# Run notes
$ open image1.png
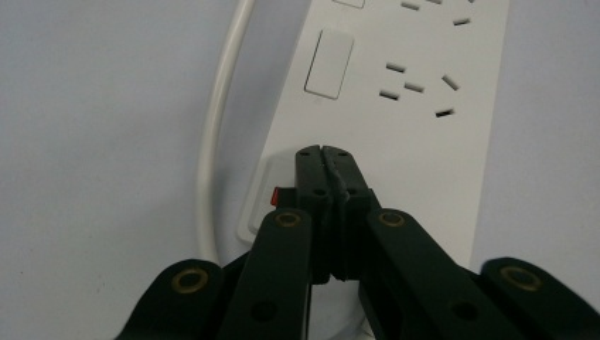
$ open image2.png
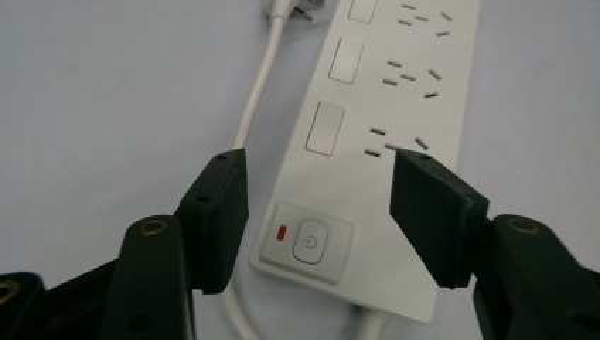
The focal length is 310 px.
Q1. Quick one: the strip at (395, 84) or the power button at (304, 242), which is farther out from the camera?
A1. The strip

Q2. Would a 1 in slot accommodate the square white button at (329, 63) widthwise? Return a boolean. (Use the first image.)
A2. True

